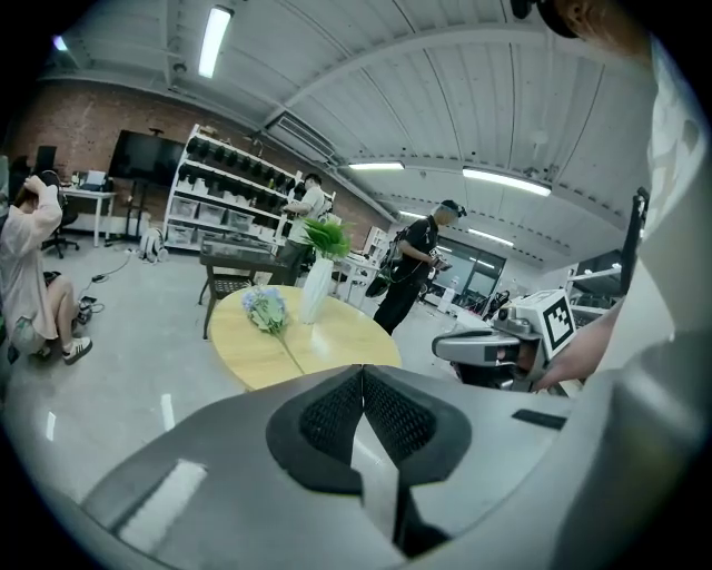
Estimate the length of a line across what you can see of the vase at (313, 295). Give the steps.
Actual size: about 20.8 cm
Endpoints: (303, 322), (327, 259)
Apparent size = sqrt((327 - 303)^2 + (322 - 259)^2) = 67 px
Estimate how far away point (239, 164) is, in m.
2.07
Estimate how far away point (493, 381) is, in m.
0.18
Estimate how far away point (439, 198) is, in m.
3.74
